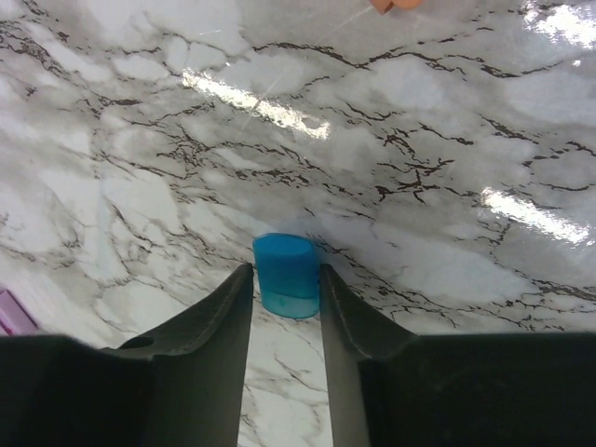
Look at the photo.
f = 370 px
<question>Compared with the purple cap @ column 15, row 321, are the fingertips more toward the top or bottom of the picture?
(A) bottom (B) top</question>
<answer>(B)</answer>
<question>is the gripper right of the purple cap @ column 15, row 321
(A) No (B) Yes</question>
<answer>(B)</answer>
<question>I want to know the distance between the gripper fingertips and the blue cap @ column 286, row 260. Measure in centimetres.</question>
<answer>1.3 cm.</answer>
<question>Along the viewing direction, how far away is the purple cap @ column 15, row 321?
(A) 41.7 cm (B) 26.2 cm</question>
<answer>(B)</answer>
